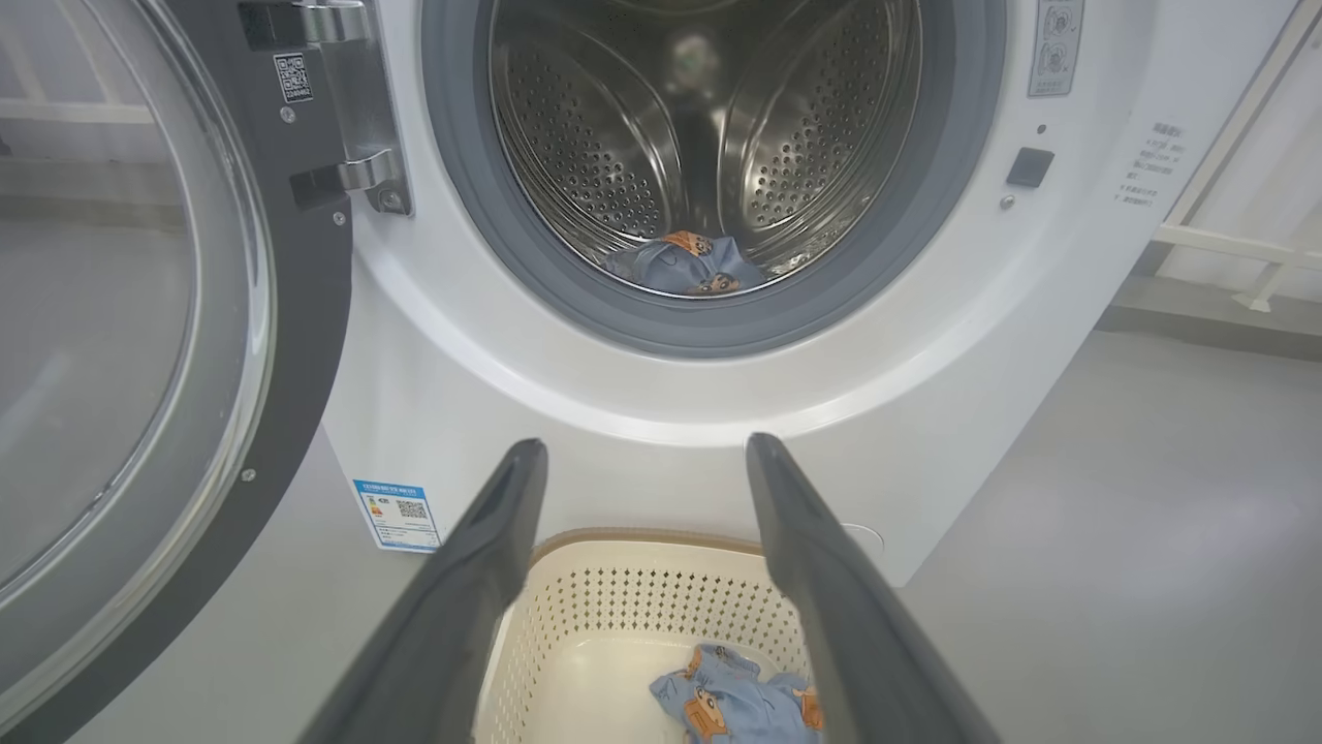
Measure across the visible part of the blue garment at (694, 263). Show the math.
True size ≈ 12.2 cm
Edges: (607, 258), (755, 267)
Size in the image = √((755 − 607)² + (267 − 258)²) = 148 px
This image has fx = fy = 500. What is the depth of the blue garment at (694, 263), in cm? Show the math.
Distance from the camera = focal length × true size / size in the image = 500 × 12.2 / 148 = 41.2 cm
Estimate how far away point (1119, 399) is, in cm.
91.2
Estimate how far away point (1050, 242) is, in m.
0.314
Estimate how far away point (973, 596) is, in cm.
55.2
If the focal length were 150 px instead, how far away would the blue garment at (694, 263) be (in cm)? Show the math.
Distance from the camera = focal length × true size / size in the image = 150 × 12.2 / 148 = 12.4 cm
